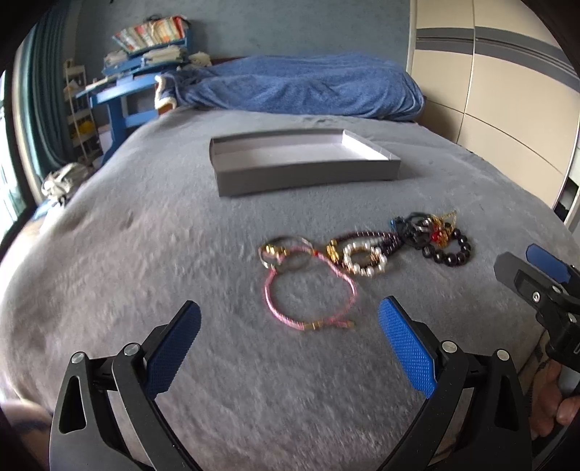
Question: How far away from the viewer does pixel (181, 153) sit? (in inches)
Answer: 16.2

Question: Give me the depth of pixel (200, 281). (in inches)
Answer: 6.6

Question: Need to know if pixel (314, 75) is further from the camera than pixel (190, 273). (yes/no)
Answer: Yes.

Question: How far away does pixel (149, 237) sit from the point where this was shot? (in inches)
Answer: 8.2

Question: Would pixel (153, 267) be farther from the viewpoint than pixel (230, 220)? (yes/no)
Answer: No.

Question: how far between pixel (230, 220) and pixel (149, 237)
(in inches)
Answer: 3.7

